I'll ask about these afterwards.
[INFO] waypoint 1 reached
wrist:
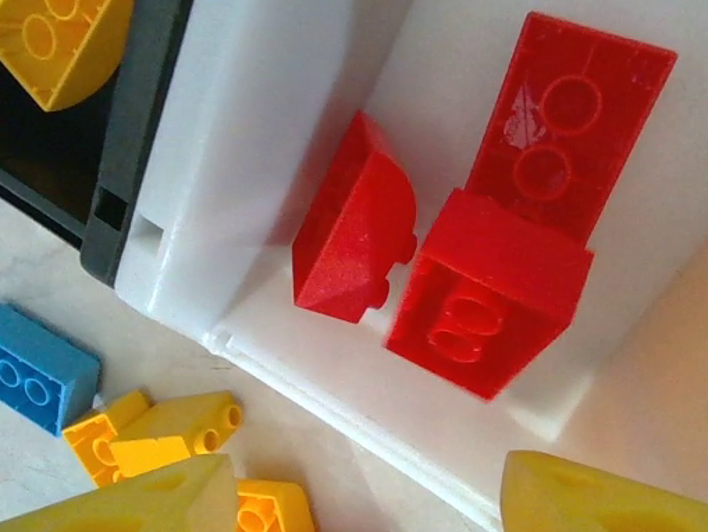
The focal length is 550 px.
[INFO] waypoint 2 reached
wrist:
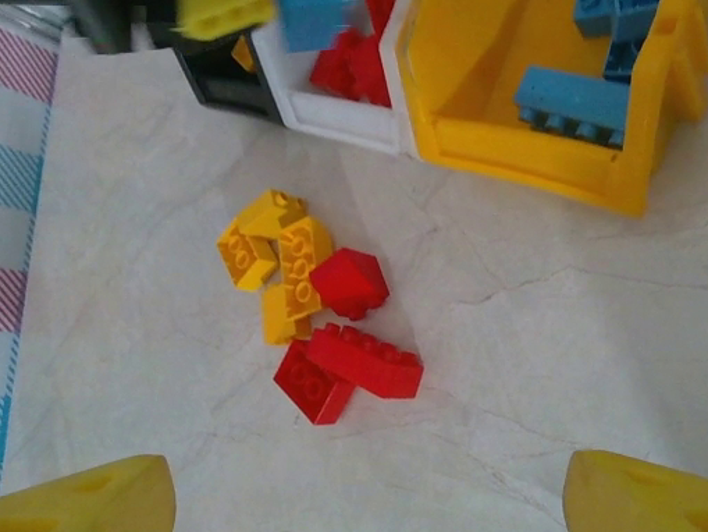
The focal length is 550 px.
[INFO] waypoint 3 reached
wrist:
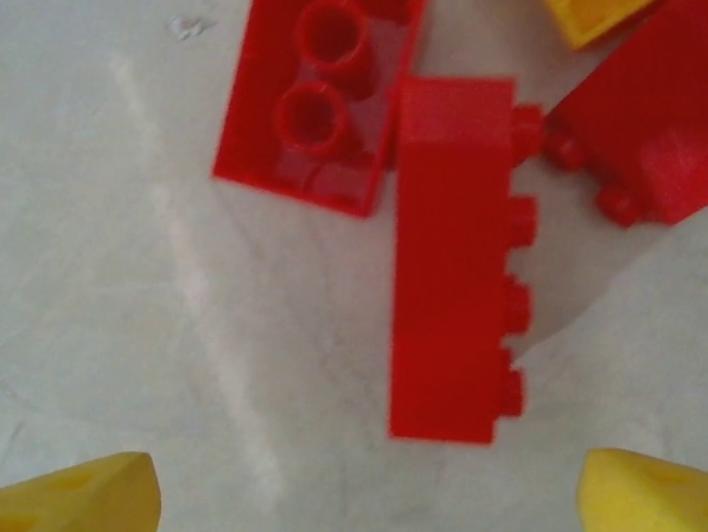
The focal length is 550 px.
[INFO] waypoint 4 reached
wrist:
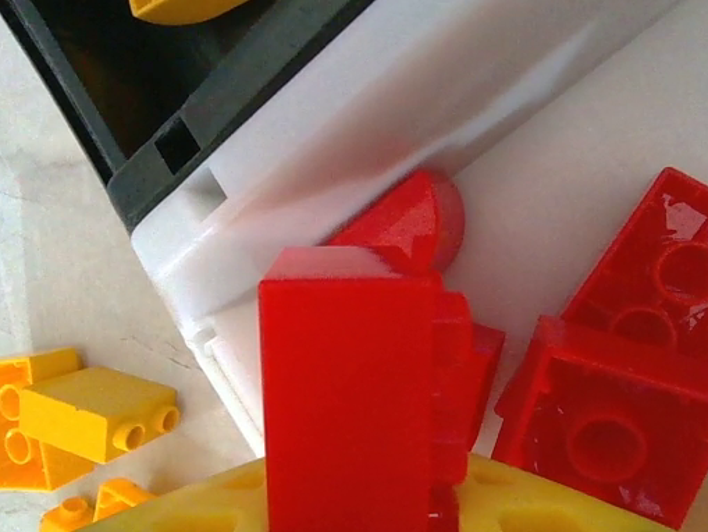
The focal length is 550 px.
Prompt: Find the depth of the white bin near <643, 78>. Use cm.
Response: Around 12.8 centimetres

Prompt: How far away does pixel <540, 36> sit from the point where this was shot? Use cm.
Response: Around 9.0 centimetres

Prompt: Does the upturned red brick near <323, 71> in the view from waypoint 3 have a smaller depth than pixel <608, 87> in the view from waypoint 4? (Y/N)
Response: Y

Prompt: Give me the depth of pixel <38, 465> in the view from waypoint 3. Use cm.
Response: Around 14.6 centimetres

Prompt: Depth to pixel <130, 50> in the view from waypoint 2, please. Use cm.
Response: Around 22.1 centimetres

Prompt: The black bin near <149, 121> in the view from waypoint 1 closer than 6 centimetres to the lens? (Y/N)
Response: N

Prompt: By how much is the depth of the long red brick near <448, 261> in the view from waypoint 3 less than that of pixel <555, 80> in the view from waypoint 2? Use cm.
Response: 16.1 centimetres

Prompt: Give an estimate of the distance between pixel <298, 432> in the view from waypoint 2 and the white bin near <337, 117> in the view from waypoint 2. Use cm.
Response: Around 20.6 centimetres

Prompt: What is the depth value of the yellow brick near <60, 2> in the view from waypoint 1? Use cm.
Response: Around 16.3 centimetres

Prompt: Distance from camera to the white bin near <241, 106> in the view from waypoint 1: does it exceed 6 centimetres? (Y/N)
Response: Y

